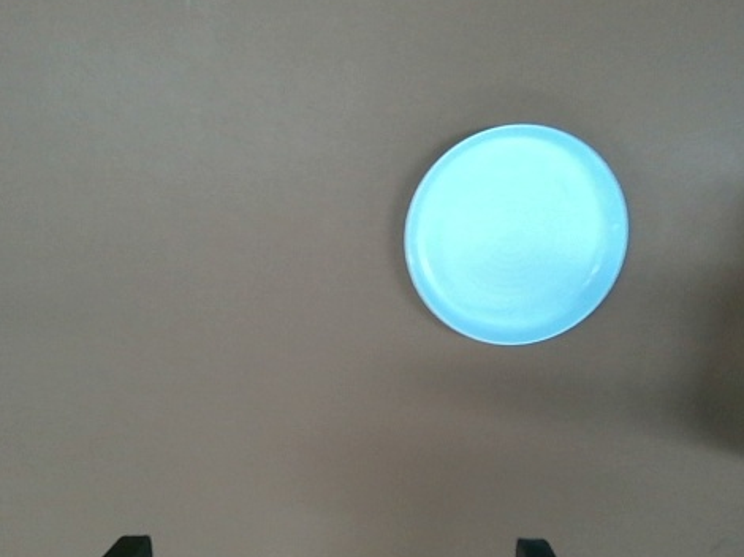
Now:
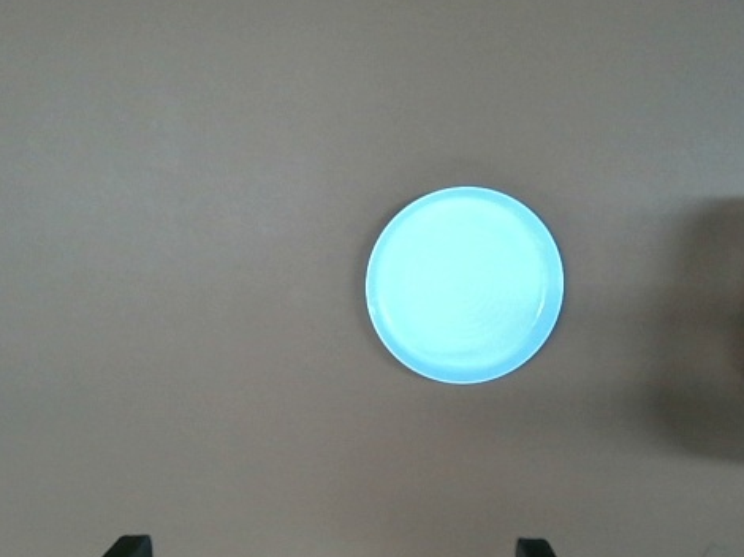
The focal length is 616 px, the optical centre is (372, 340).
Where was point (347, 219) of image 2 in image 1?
[395, 144]
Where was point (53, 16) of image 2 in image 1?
out of view
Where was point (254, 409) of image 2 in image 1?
[265, 341]
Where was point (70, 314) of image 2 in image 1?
[72, 211]
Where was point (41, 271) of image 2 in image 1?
[43, 159]
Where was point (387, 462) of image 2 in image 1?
[401, 416]
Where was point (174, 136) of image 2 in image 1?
[210, 21]
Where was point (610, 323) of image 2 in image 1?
[664, 299]
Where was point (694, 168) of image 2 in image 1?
out of view
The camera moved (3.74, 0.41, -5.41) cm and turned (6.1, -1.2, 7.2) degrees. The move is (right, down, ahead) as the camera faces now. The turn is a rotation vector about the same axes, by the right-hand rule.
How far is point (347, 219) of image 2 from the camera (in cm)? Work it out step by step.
Same point in image 1: (395, 144)
Lens distortion: small
Corrected for the turn = (395, 144) rotated by (-6.1, 1.2, -7.2) degrees = (387, 212)
Disparity in x = 387 - 347 = 40 px
Pixels from centre = 387 - 372 = 15 px
Depth = (focal length × move right - pixels from centre × move ahead) / disparity = (616 × 3.74 - 15 × (-5.41)) / 40 = (2303.84 - (-81.15)) / 40 = 2384.99 / 40 = 59.6 cm
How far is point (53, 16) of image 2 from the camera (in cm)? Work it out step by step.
Same point in image 1: out of view, so can't triangulate
Depth by eye ≈ 57.5 cm
